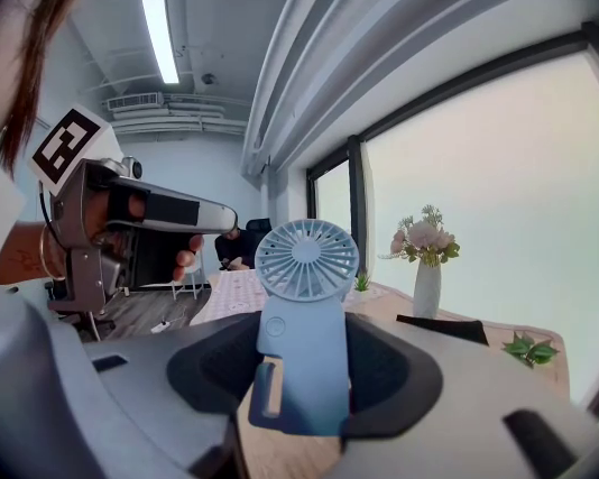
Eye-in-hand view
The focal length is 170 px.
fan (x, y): <303, 324>
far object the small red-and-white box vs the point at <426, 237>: No small red-and-white box in this image
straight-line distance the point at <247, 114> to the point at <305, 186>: 1.79 m
